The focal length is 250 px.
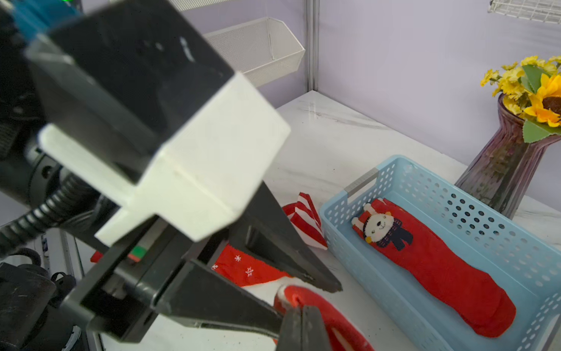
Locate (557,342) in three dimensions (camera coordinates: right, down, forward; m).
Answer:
(0.300, 0.168, 0.251)

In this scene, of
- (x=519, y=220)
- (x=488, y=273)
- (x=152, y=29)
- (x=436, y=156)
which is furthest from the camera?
(x=436, y=156)

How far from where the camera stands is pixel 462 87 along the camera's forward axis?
0.514m

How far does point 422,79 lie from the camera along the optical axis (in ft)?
1.882

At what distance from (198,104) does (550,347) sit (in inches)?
15.93

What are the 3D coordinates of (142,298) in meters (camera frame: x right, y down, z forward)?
(-0.059, 0.049, 0.114)

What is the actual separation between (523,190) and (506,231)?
73 millimetres

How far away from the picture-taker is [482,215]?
37.7cm

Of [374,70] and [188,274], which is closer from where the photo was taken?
[188,274]

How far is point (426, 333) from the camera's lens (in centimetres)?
28.5

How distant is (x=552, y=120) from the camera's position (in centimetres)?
27.3

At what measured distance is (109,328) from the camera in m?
0.122

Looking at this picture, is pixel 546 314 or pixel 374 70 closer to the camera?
pixel 546 314

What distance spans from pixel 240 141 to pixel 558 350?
0.396m

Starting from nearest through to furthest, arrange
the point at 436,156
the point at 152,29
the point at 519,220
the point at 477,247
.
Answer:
1. the point at 152,29
2. the point at 477,247
3. the point at 519,220
4. the point at 436,156

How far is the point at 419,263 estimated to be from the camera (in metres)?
0.389

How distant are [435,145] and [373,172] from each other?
11.13 inches

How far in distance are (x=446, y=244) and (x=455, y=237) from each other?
2.3cm

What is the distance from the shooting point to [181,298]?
115 millimetres

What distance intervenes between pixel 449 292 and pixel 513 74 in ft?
0.967

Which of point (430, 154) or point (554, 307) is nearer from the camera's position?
point (554, 307)

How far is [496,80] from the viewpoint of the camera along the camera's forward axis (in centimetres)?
34.5

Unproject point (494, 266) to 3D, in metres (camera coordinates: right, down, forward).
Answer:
(0.349, 0.137, 0.386)
